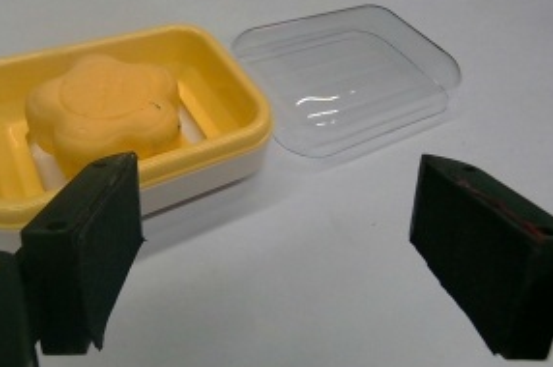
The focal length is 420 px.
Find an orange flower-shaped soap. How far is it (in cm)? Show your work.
Pixel: (103, 111)
Edge pixels: (29, 129), (177, 91)
Size in the image = sqrt((177 - 29)**2 + (129 - 91)**2) = 153 px
Physical size ~ 6.3 cm
Distance = focal length * physical size / size in the image = 420 * 6.3 / 153 = 17.3 cm
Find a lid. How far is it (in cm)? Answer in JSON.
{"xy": [356, 78], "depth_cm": 27.6}
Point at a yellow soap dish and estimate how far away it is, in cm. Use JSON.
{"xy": [6, 182], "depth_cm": 17.8}
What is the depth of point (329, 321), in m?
0.17
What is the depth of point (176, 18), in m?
0.30
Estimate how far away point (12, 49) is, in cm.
25.7
